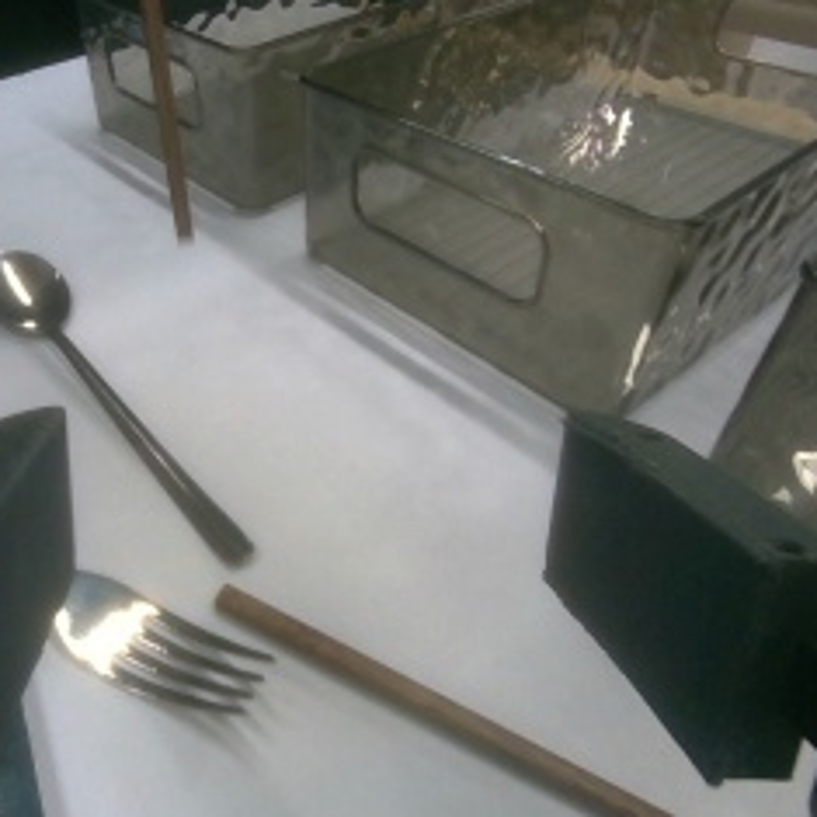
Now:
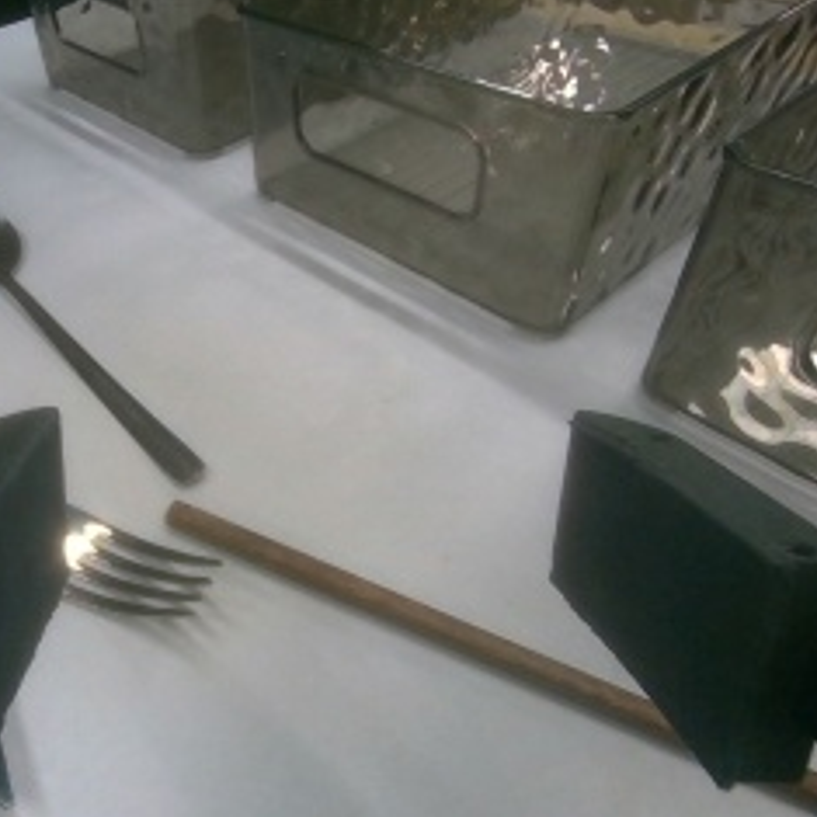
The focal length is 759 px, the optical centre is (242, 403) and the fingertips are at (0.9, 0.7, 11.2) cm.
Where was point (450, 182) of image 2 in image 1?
[512, 269]
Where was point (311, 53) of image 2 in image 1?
[374, 130]
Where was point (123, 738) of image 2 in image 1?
out of view
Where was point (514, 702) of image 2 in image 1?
out of view
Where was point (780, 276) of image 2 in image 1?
out of view
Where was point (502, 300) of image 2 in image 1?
[555, 386]
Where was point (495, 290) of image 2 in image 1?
[548, 374]
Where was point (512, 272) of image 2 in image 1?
[567, 358]
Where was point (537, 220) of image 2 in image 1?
[596, 311]
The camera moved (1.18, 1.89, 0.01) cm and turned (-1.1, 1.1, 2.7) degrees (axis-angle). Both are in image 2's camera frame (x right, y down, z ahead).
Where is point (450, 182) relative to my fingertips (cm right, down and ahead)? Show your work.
Match in image 1: (512, 269)
Lens distortion: small
Without the rotation = (512, 269) rotated by (1.1, -1.1, -2.7) degrees = (490, 243)
Shift in y = 243 - 182 = 61 px
Pixels from centre = 243 - 403 = -160 px
Depth = (focal length * move down - pixels from centre * move ahead) / shift = (759 * 1.89 - (-160) * 0.01) / 61 = (1434.51 - (-1.6)) / 61 = 1436.11 / 61 = 23.5 cm
Right of the camera = (x - centre x) * depth / focal length = (450 - 242) * 23.5 / 759 = 6.4 cm
Down from the camera = (y - centre y) * depth / focal length = (182 - 403) * 23.5 / 759 = -6.8 cm
From the fingertips = (right, down, depth) - fingertips = (6.4, -6.8, 23.5) - (0.9, 0.7, 11.2) = (5.5, -7.5, 12.3) cm
Between the fingers? no
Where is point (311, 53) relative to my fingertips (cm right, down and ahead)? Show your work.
Match in image 1: (374, 130)
Lens distortion: small
Without the rotation = (374, 130) rotated by (1.1, -1.1, -2.7) degrees = (347, 109)
Shift in y = 109 - 53 = 56 px
Pixels from centre = 109 - 403 = -294 px
Depth = (focal length * move down - pixels from centre * move ahead) / shift = (759 * 1.89 - (-294) * 0.01) / 56 = (1434.51 - (-2.94)) / 56 = 1437.45 / 56 = 25.7 cm
Right of the camera = (x - centre x) * depth / focal length = (311 - 242) * 25.7 / 759 = 2.3 cm
Down from the camera = (y - centre y) * depth / focal length = (53 - 403) * 25.7 / 759 = -11.9 cm
From the fingertips = (right, down, depth) - fingertips = (2.3, -11.9, 25.7) - (0.9, 0.7, 11.2) = (1.4, -12.6, 14.5) cm
Between the fingers? no
